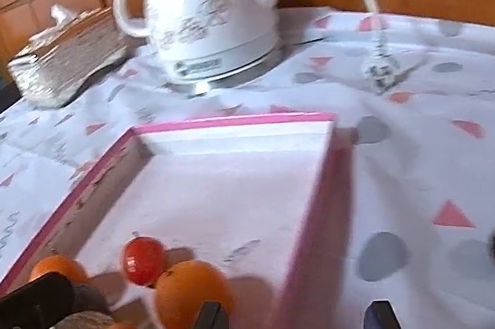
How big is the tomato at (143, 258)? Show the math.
True size: about 2.9 cm
Edge pixels: (143, 236), (143, 285)
Size in pixels = 285 - 236 = 49 px
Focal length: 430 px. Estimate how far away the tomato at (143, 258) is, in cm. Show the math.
Distance from the camera = focal length * true size / size in pixels = 430 * 2.9 / 49 = 25.4 cm
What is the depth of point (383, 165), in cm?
28.4
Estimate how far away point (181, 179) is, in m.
0.326
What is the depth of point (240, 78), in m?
0.460
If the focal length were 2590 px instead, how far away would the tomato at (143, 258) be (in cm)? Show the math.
Distance from the camera = focal length * true size / size in pixels = 2590 * 2.9 / 49 = 153.3 cm
